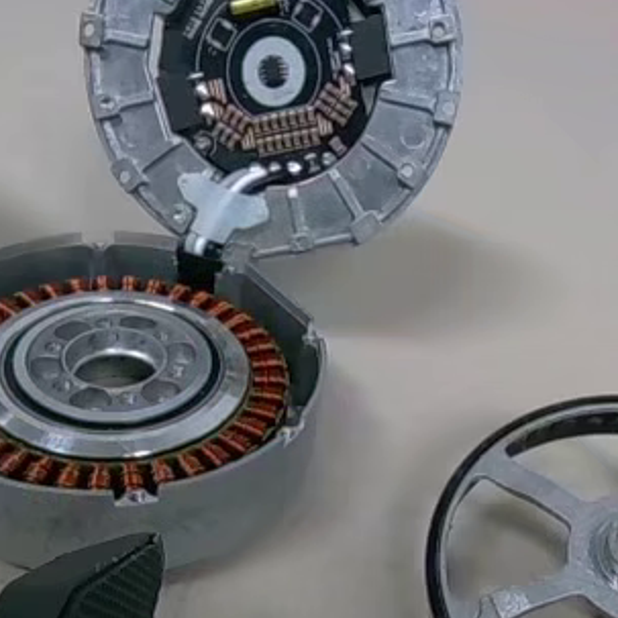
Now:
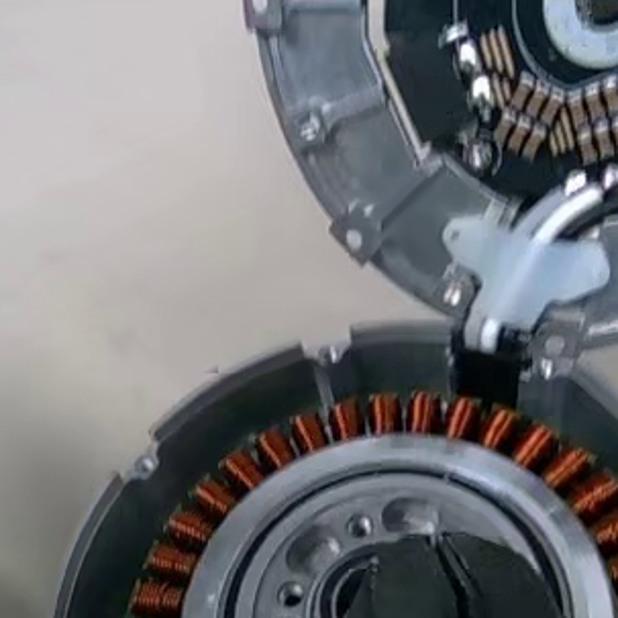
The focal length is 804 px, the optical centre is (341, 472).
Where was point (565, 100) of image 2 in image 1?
[251, 121]
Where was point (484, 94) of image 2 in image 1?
[208, 111]
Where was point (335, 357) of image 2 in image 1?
[102, 248]
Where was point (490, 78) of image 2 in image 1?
[212, 102]
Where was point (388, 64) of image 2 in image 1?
[157, 82]
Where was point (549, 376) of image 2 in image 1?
[232, 273]
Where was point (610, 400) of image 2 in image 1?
[263, 285]
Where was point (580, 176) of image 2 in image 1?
[257, 164]
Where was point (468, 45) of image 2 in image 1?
[202, 83]
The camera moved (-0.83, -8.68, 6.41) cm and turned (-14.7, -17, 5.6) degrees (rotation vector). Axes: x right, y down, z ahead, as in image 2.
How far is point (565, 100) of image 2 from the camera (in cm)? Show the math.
Same point in image 1: (251, 121)
Lens distortion: small
Without the rotation = (251, 121) rotated by (14.7, 17, -5.6) degrees = (446, -165)
Parallax in y = -165 − 100 = -265 px
Pixels from centre = -165 − 472 = -637 px
Depth = (focal length × move down − pixels from centre × move ahead) ÷ parallax = (804 × (-8.68) − (-637) × 6.41) ÷ (-265) = (-6978.72 − (-4083.17)) ÷ (-265) = -2895.55 ÷ (-265) = 10.9 cm
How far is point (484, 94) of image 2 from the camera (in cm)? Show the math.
Same point in image 1: (208, 111)
Lens distortion: small
Without the rotation = (208, 111) rotated by (14.7, 17, -5.6) degrees = (396, -164)
Parallax in y = -164 − 94 = -258 px
Pixels from centre = -164 − 472 = -636 px
Depth = (focal length × move down − pixels from centre × move ahead) ÷ parallax = (804 × (-8.68) − (-636) × 6.41) ÷ (-258) = (-6978.72 − (-4076.76)) ÷ (-258) = -2901.96 ÷ (-258) = 11.2 cm
